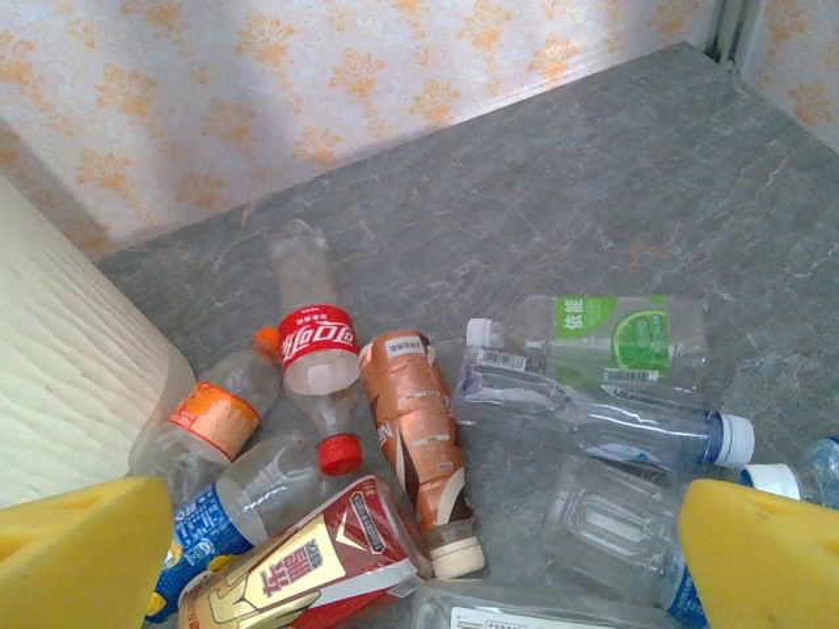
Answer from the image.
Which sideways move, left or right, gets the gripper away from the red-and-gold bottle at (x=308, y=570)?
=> right
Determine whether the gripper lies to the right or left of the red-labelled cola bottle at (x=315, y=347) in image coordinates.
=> right
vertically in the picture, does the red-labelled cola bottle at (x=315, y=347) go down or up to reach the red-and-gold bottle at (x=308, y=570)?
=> down
